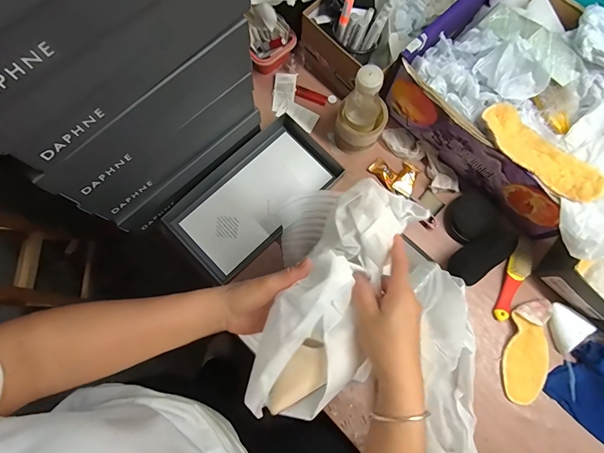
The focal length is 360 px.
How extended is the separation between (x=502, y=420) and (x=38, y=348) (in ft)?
2.22

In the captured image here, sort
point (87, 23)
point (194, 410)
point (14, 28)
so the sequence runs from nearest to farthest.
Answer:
point (14, 28) < point (87, 23) < point (194, 410)

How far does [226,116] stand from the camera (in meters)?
0.56

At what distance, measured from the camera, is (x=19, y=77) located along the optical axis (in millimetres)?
270

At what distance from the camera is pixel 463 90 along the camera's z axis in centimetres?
57.1

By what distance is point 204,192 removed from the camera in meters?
0.66

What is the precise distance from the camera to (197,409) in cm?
43.0

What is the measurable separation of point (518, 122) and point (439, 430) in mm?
510

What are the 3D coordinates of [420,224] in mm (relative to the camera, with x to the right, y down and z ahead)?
(226, -4, 676)

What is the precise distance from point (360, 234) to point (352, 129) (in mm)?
298

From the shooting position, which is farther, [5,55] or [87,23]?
[87,23]

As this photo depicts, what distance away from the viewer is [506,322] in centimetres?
63.5

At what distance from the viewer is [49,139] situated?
0.34 m

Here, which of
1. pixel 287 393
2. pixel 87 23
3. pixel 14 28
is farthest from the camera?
pixel 287 393

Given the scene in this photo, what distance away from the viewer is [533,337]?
0.61 metres

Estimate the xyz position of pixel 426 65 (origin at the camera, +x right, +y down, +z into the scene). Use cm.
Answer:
(20.6, -26.5, 58.4)

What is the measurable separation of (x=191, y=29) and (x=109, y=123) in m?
0.13

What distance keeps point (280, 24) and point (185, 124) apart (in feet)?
1.07

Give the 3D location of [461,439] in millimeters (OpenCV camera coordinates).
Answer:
(247, 330, 551)

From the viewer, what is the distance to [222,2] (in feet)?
1.24

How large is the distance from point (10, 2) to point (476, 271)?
66.9 cm

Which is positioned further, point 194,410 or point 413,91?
point 413,91
